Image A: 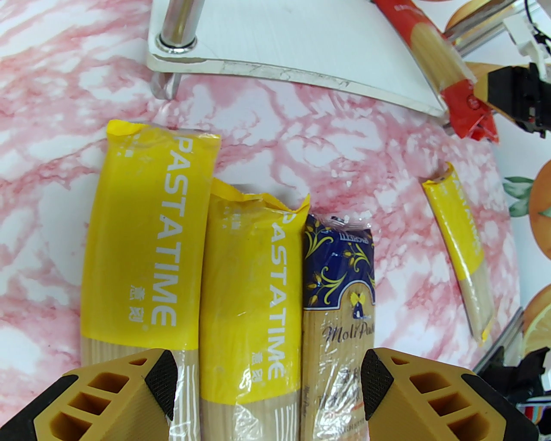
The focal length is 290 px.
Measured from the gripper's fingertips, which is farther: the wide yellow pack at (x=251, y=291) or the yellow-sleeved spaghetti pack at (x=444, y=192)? yellow-sleeved spaghetti pack
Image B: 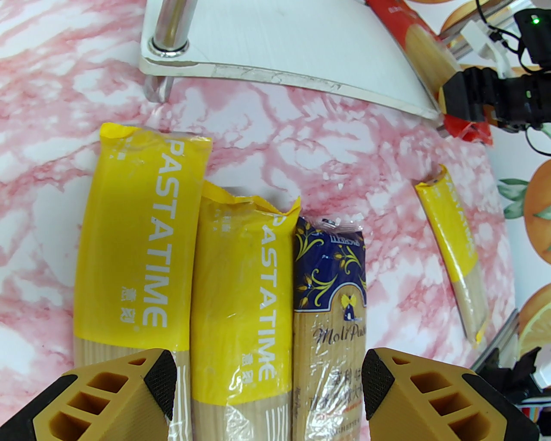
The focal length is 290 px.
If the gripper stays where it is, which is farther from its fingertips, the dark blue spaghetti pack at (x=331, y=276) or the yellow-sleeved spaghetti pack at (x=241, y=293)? dark blue spaghetti pack
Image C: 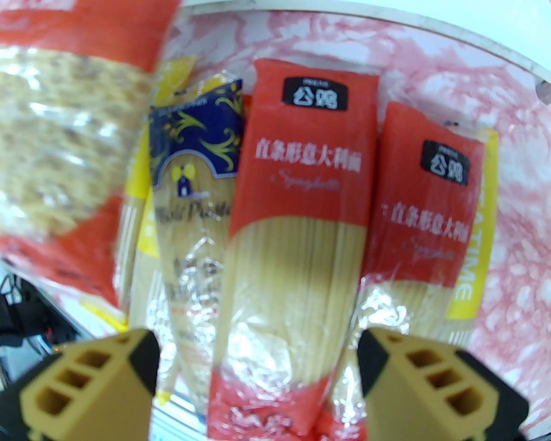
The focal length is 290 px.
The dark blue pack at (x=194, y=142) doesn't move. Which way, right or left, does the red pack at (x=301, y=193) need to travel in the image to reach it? left
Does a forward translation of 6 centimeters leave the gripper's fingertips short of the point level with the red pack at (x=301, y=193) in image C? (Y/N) Y.
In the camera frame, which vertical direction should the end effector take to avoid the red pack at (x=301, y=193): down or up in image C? down
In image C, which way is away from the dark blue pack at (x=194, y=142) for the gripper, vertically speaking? down
